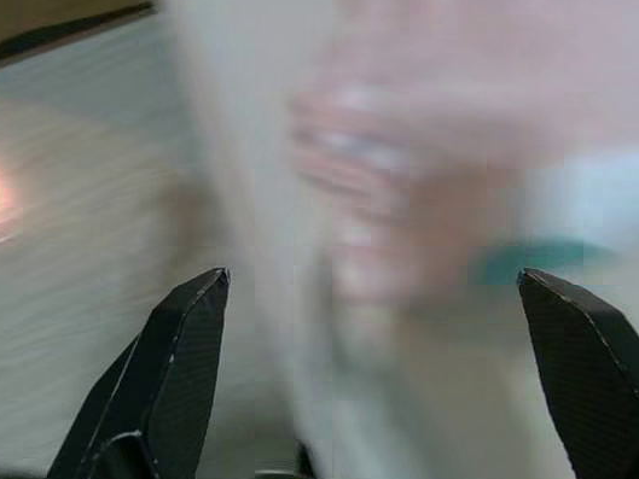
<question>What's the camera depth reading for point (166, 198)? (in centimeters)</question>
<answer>85.3cm.</answer>
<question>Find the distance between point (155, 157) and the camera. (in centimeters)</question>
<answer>86.4cm.</answer>
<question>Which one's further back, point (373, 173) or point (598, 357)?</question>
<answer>Point (373, 173).</answer>
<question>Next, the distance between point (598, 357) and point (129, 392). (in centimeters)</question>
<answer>7.3cm.</answer>
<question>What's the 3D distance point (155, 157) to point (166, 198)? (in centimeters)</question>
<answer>7.8cm.</answer>
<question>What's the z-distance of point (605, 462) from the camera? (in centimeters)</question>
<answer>7.7cm.</answer>
